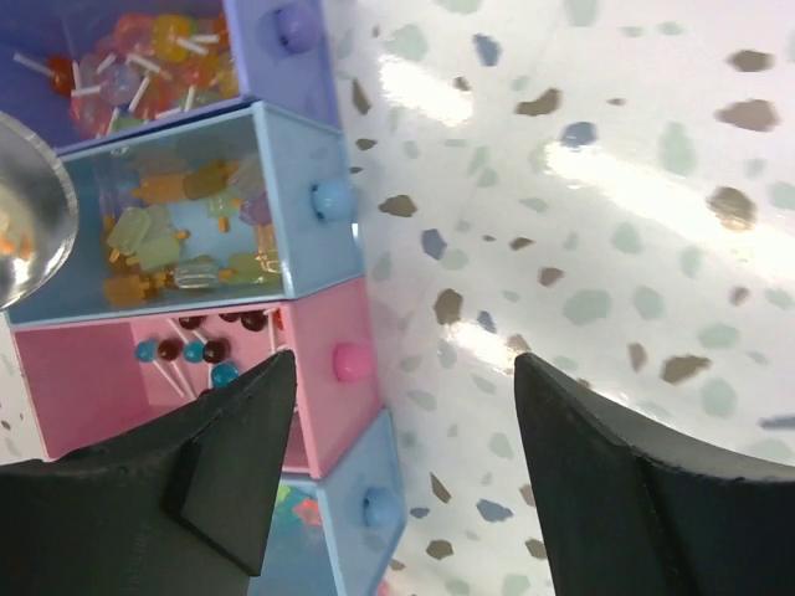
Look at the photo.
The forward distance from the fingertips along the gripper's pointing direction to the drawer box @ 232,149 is 4.9 inches.
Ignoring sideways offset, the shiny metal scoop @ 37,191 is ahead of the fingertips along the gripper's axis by 0.6 inches.
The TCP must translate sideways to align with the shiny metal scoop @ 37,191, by 3.5 inches left.
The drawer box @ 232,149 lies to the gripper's left.
